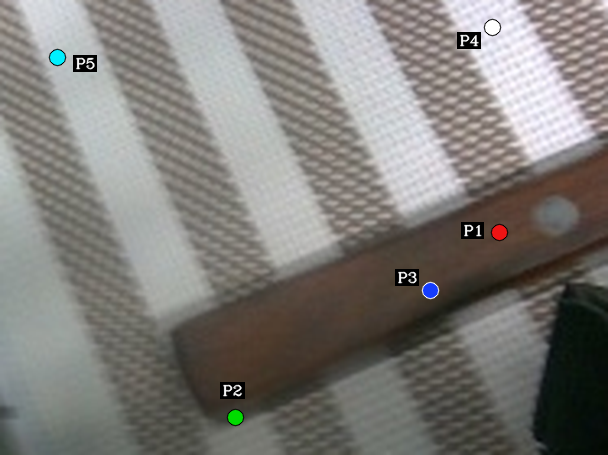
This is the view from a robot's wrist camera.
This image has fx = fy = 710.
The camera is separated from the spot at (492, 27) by 0.13 metres.
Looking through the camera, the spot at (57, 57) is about 0.13 metres away.
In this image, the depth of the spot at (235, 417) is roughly 0.12 metres.
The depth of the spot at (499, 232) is 0.11 metres.
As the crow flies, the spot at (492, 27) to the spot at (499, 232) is 0.04 metres.
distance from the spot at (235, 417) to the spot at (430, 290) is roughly 0.04 metres
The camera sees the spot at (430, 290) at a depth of 0.11 metres.
